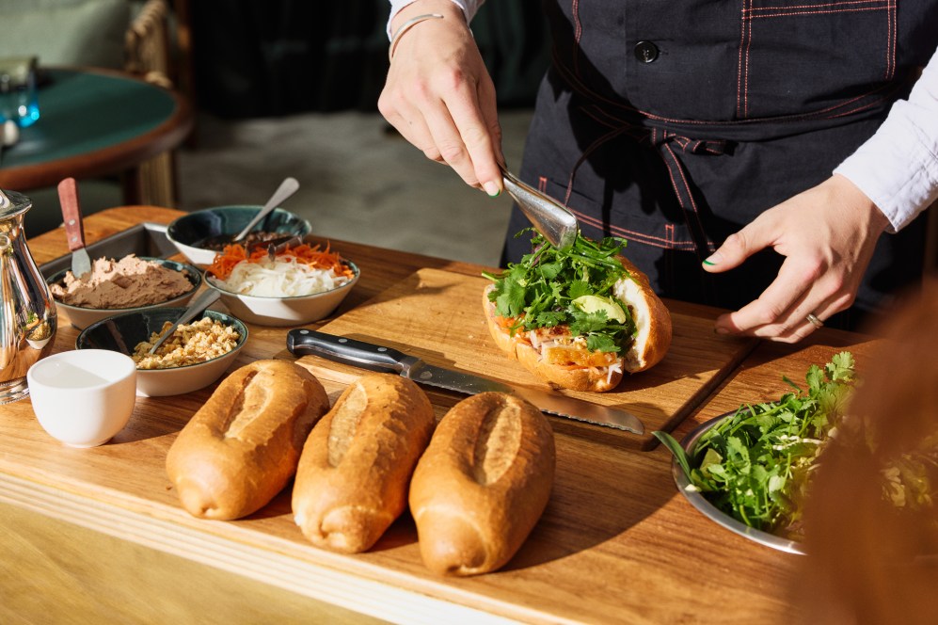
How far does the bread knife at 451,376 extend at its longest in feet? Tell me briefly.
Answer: Somewhere around 1.0 feet.
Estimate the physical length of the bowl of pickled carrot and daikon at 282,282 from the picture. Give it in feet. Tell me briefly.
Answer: Roughly 0.5 feet at its longest.
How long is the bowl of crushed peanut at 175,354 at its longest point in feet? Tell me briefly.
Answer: It's 0.4 feet long.
